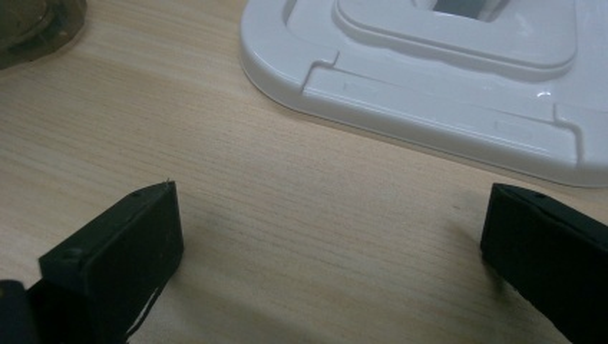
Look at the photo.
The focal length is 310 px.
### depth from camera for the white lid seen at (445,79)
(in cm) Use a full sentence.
The estimated depth of the white lid seen at (445,79) from the camera is 11.9 centimetres.

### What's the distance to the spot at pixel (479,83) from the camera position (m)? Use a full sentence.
In this image, the depth of the spot at pixel (479,83) is roughly 0.118 metres.

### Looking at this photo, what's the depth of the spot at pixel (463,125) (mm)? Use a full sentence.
The z-distance from the camera to the spot at pixel (463,125) is 105 millimetres.

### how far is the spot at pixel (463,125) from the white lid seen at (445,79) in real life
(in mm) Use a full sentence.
A string stretched from the white lid seen at (445,79) to the spot at pixel (463,125) would measure 24 millimetres.

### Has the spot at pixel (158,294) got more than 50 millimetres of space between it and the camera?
yes

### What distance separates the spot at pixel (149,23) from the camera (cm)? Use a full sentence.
Seen from the camera, the spot at pixel (149,23) lies at a depth of 14.4 centimetres.

